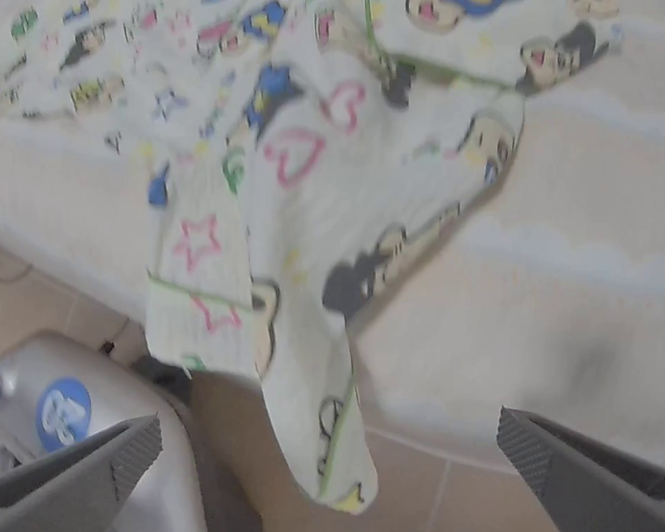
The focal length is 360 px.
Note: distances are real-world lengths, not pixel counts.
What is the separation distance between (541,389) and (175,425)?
37.5 cm

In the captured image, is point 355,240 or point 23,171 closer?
point 355,240

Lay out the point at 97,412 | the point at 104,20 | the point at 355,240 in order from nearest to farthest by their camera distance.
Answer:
the point at 355,240, the point at 104,20, the point at 97,412

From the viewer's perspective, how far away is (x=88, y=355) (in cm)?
39.9

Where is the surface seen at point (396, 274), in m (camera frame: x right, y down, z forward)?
(0.024, 0.003, 0.135)

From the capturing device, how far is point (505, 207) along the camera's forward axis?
0.455 ft

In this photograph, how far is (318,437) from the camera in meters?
0.123

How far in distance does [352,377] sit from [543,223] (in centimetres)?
9.8

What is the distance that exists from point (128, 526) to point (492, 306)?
1.417 feet

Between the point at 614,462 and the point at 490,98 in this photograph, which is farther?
the point at 490,98

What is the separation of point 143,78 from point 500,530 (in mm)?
698

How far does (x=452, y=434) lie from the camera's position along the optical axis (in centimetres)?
13.9

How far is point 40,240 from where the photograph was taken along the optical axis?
0.208m

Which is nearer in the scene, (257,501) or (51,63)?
(51,63)

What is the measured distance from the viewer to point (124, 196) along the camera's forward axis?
0.599 feet

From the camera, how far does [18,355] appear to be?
1.279 ft

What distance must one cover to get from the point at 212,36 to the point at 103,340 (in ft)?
2.236

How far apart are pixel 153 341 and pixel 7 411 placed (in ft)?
1.433

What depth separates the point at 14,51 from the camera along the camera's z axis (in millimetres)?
288

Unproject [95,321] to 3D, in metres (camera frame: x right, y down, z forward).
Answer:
(-0.510, 0.125, 0.684)

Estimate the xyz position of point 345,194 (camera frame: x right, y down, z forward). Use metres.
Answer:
(0.005, -0.026, 0.130)

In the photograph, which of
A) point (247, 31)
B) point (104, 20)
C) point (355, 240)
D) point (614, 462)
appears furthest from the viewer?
point (104, 20)

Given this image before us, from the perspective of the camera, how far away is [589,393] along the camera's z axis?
0.392 feet
